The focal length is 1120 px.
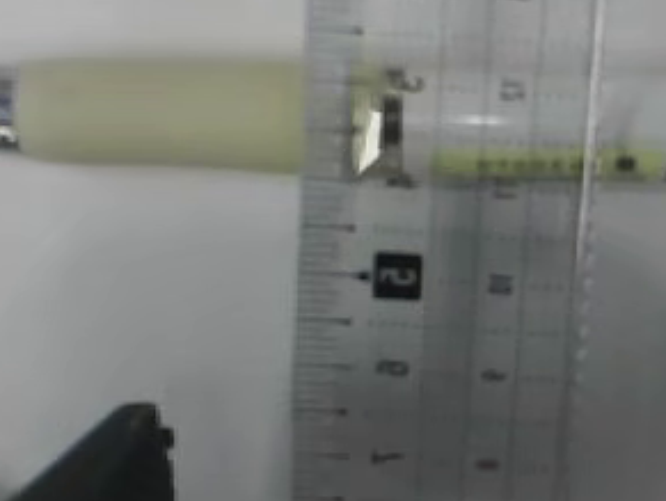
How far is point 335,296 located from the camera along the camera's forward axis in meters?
0.118

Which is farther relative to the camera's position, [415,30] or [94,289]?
[94,289]

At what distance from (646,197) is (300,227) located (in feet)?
0.128

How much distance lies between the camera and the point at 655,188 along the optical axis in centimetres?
12.2

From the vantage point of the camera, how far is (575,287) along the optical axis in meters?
0.116

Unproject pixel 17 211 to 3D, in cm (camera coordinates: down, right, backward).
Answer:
(-0.5, -3.5, -13.3)

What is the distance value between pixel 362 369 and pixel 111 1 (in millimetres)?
48

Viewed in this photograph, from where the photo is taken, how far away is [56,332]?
136mm

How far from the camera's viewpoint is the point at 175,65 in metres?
0.121

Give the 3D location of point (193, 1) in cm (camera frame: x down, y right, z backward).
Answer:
(-2.7, -1.5, -12.3)

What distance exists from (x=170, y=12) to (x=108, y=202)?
0.023 metres

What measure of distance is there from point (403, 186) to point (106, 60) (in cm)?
3.5

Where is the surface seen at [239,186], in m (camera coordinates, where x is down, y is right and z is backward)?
(-0.007, -0.010, -0.128)

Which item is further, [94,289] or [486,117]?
[94,289]

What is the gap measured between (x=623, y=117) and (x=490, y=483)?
4.2 centimetres

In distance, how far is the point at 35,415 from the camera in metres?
0.139

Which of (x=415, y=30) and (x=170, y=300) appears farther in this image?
(x=170, y=300)

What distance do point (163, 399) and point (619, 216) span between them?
0.057 metres

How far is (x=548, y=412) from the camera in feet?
0.391

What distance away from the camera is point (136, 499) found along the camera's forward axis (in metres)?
0.108

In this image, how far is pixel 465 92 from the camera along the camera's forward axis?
11.2cm
